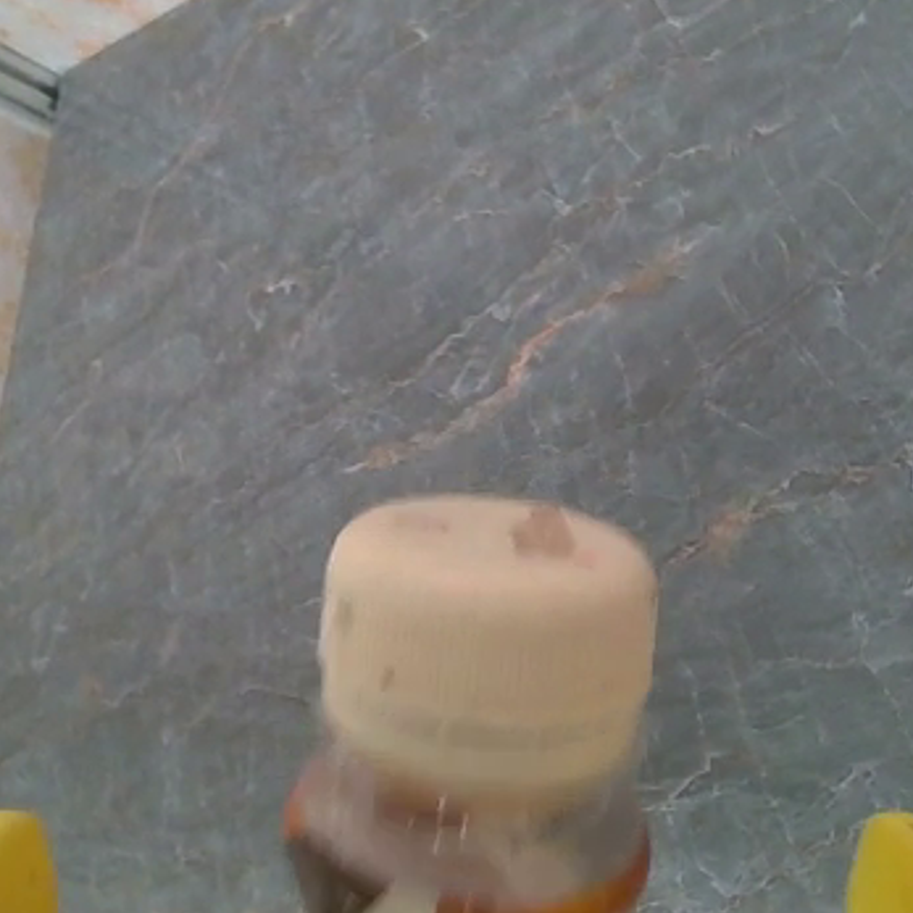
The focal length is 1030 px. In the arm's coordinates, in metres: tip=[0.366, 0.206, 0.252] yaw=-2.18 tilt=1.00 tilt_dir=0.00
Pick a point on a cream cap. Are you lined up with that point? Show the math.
Cream cap: pixel (490, 614)
Where the gripper would land if lowered vertically: (451, 859)
Error right in the image ≈ 0.011 m
Error up in the image ≈ 0.021 m
Image right, in the arm's axes = (cos(yaw), sin(yaw)) = (cos(-2.18), sin(-2.18)) = (-0.572, -0.820)
Image up, in the arm's axes = (-sin(yaw), cos(yaw)) = (0.820, -0.572)
Move = error right · image right + error up · image up = 0.011 · (-0.572, -0.820) + 0.021 · (0.820, -0.572) = (0.011, -0.021) m
Target = tip + move = (0.366, 0.206) + (0.011, -0.021) = (0.377, 0.185) m
Distance to move = √(0.011² + (-0.021)²) = 0.024 m
Lined up (within 0.02 m)? 0.024 ≥ 0.02, so no
